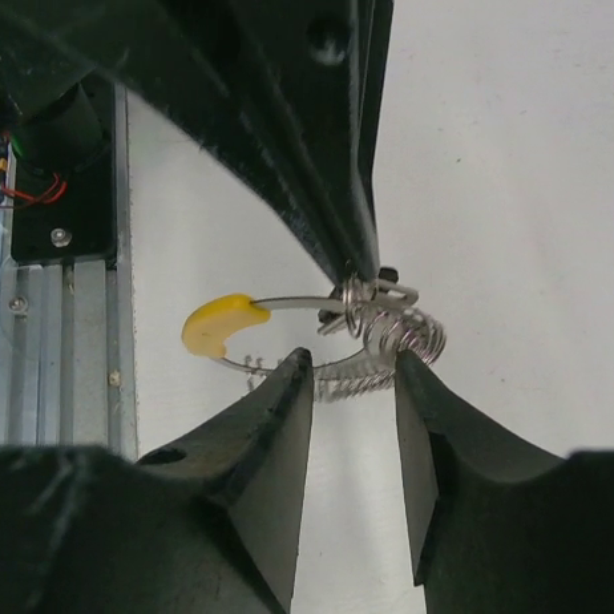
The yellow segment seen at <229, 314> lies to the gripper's left.
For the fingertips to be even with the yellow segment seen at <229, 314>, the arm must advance 2.2 cm.
